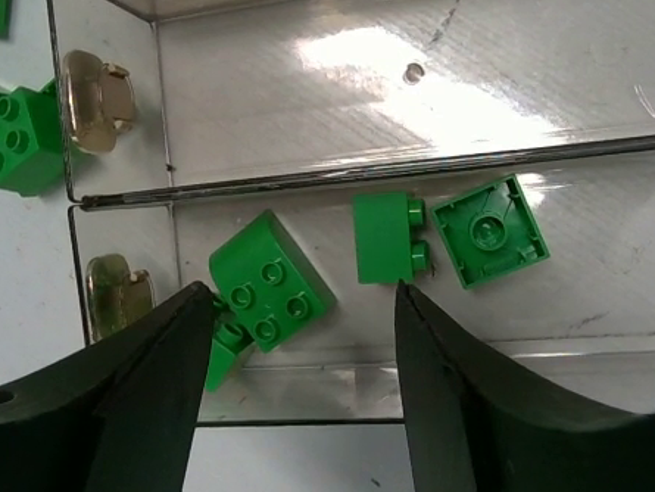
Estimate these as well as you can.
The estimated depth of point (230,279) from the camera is 9.0 inches.
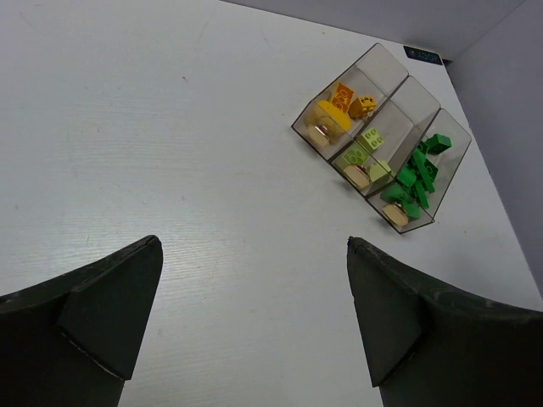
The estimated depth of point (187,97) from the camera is 17.8 inches.
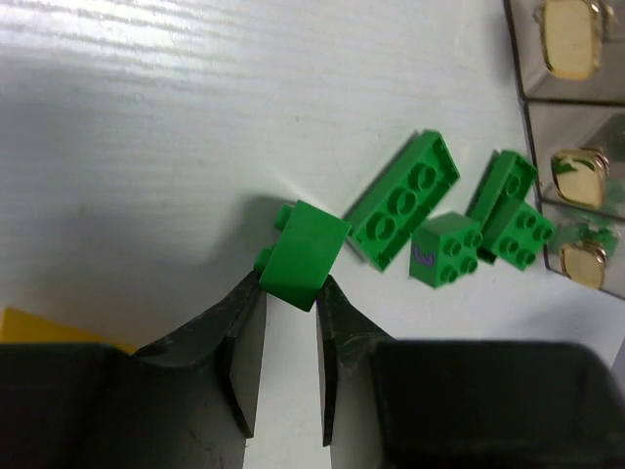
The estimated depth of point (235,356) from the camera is 3.4 inches.
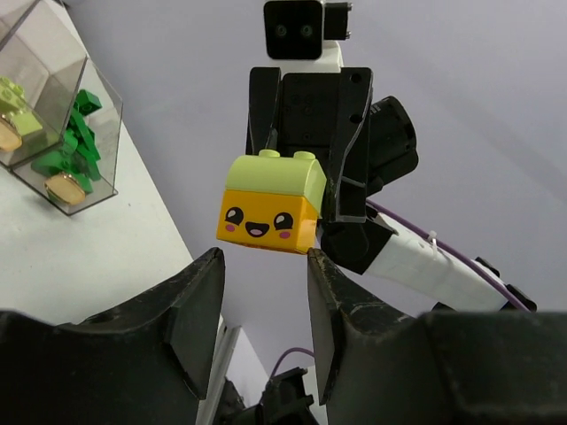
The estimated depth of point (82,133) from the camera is 16.6 inches.
